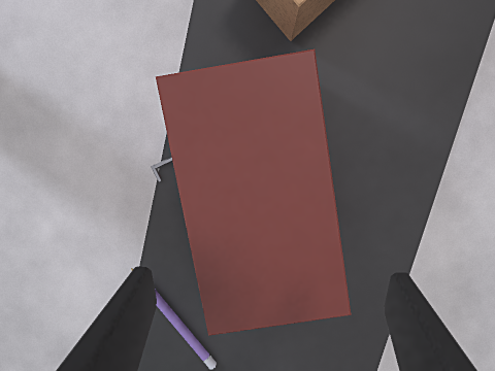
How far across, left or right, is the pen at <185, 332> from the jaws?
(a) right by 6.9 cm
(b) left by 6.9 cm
b

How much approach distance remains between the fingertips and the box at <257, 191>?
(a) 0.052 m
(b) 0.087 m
b

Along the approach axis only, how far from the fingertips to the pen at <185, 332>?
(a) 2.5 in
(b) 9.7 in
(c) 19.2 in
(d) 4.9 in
d

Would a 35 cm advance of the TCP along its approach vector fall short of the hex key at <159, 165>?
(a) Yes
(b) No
b

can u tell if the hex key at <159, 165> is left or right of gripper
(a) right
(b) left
b

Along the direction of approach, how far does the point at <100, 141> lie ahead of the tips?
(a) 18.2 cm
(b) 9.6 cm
a

